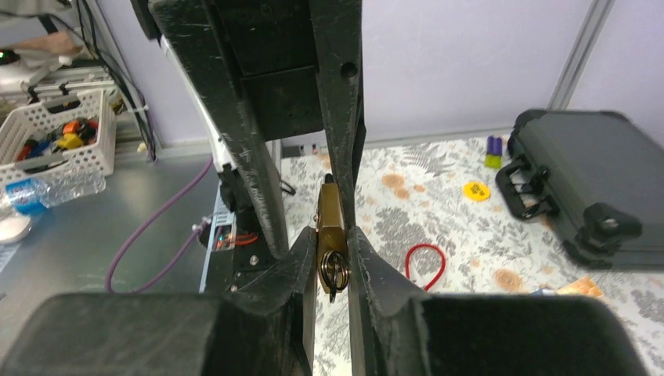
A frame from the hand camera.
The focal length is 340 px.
Distance, point x=100, y=98 to the brass padlock at x=331, y=223? [meters] A rough figure will do.
0.98
How much larger is the depth of point x=376, y=187 than that of point x=534, y=257? [meters] A rough figure will do.
0.14
Estimate depth: the brass padlock at x=331, y=223. [meters] A rough figure will do.
0.13
Is point x=106, y=270 nearer to the camera than point x=100, y=98, or the other way round?
point x=106, y=270
